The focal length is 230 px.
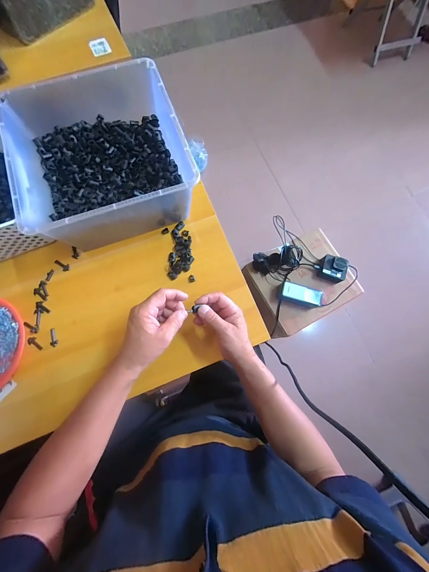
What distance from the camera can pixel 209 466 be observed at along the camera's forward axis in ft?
1.052

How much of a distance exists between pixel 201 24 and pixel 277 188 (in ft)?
4.208

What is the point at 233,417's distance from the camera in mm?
480

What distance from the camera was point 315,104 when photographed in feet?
5.687

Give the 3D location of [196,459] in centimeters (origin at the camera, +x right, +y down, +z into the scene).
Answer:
(-2.7, 25.5, 33.6)

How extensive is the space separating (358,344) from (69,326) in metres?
1.168

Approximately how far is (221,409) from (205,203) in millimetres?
461

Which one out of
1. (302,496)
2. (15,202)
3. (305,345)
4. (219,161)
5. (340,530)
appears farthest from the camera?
(305,345)

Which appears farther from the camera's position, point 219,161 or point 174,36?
point 174,36

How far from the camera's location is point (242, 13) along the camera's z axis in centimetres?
148.5

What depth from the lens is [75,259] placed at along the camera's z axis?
1.603 feet

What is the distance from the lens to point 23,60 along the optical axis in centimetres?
62.0

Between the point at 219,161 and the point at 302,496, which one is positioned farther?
the point at 219,161

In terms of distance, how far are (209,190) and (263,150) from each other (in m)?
0.317

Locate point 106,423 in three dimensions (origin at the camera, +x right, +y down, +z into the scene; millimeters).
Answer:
(-156, 199, 331)

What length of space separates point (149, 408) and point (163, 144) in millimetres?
620

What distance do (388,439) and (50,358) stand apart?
143.6cm

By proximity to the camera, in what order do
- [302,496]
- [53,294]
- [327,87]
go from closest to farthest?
1. [302,496]
2. [53,294]
3. [327,87]

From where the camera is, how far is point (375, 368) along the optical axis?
101.6 centimetres

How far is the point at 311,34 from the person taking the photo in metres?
1.639

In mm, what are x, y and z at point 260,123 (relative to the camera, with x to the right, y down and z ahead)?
(228, -796, 1122)

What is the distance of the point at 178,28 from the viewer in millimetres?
1391

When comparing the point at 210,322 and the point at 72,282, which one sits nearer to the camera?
the point at 210,322
